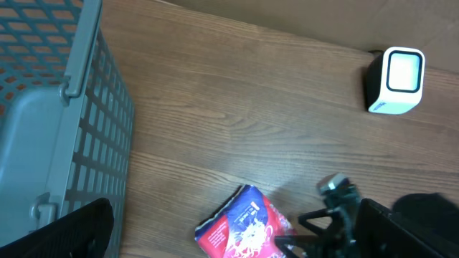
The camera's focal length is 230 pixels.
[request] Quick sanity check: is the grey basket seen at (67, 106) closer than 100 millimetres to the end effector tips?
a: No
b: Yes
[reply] a: No
